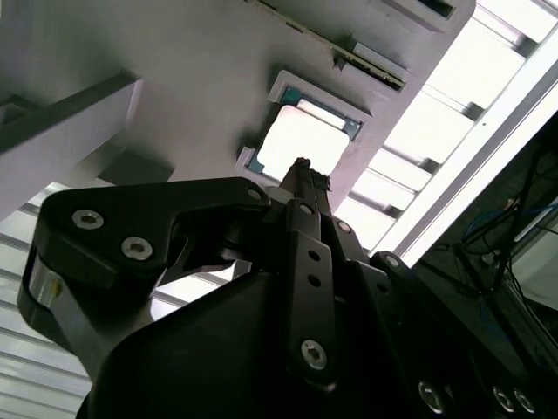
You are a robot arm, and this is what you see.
Would point (512, 109) be more than 0.09 m from the camera in this shot?
Answer: yes
Along the viewing direction, how far away is point (235, 107), in m?
Answer: 0.201 m
How far away from the viewer does point (314, 96) sit, in m?
Answer: 0.185 m
How far from the camera would you say point (527, 120) is, in m?
Answer: 0.204 m
Is point (124, 147) further back in the scene than point (474, 59)?
Answer: yes
What distance is point (400, 285) from the camera at, in m?
Answer: 0.106 m
How far off is point (314, 96) from point (124, 147), in m?
Answer: 0.122 m
